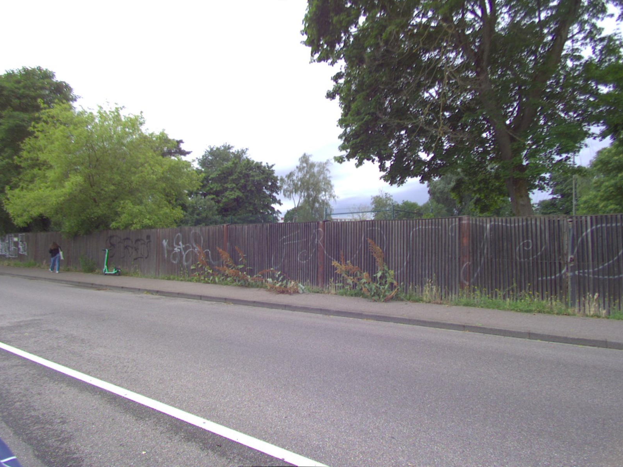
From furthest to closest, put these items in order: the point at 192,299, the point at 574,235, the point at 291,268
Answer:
the point at 291,268, the point at 192,299, the point at 574,235

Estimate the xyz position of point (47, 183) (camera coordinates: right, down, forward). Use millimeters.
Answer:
(-13019, -2380, 18259)

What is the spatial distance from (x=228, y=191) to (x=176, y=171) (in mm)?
46788

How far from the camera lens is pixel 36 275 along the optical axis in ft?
58.4

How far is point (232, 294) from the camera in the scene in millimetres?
11146

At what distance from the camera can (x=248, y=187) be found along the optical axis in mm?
65026

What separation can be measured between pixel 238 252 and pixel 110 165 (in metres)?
8.83

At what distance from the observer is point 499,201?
22.8 m

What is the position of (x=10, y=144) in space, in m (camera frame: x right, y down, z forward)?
(-16.82, -4.85, 20.58)

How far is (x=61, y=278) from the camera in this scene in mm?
16112

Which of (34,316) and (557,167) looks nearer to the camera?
(34,316)

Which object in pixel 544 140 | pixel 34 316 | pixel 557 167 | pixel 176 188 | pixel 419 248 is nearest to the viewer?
pixel 34 316

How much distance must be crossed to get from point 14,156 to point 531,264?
1090 inches

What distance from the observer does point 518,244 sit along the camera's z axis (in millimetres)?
8928

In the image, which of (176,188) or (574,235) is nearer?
(574,235)

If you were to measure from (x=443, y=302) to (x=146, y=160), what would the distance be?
1427 cm

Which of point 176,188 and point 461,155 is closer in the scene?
point 461,155

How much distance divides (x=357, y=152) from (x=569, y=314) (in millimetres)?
10899

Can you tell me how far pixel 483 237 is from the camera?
30.5ft

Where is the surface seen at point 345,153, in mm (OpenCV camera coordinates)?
(1451, -3406, 17126)

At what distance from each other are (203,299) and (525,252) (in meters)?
8.05

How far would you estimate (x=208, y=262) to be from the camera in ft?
46.5

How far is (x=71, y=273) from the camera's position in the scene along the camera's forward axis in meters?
18.5
